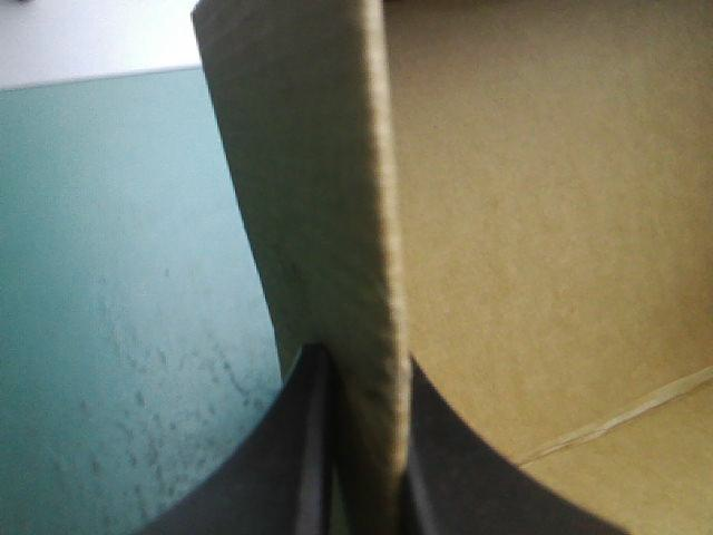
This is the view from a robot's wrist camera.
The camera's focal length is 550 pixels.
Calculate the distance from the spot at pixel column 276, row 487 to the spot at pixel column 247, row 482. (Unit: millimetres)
4 mm

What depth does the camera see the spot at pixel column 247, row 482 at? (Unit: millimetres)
70 mm

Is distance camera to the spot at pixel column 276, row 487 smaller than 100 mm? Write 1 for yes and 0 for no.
1

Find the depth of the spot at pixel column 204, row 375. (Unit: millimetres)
318 mm

